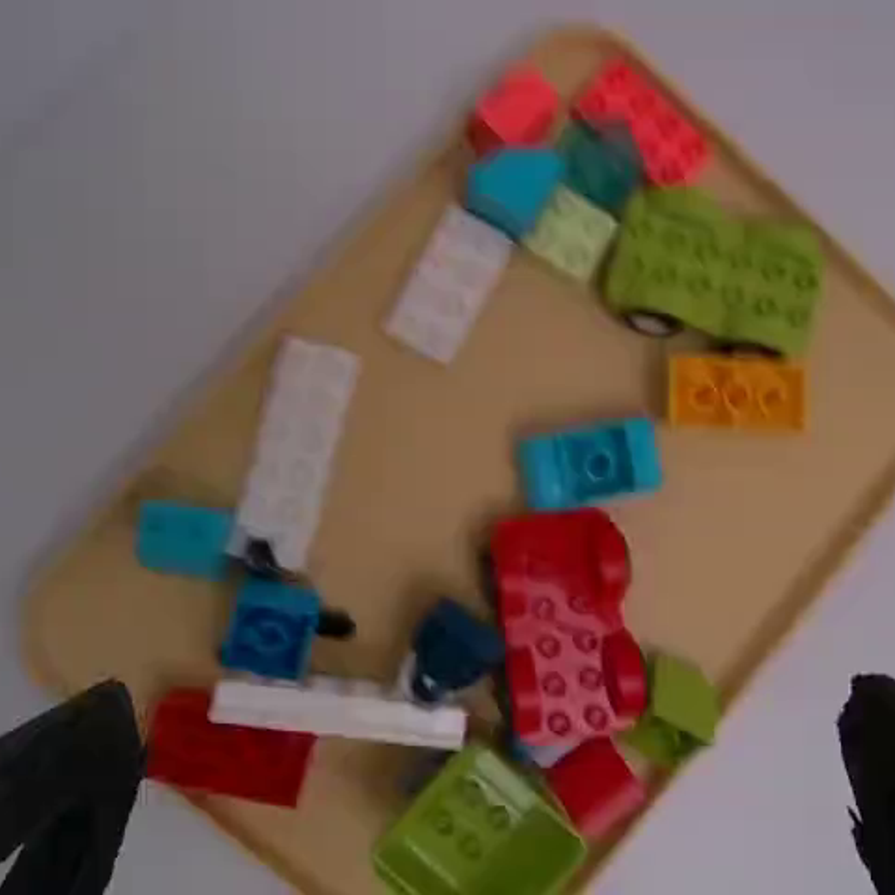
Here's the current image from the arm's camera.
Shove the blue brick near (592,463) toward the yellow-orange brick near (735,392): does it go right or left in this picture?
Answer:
Right
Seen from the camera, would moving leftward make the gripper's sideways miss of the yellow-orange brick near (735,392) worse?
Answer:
Yes
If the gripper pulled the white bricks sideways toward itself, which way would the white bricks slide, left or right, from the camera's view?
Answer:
Right
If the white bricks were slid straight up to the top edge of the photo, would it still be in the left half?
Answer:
Yes
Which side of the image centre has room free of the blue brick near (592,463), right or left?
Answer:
Left
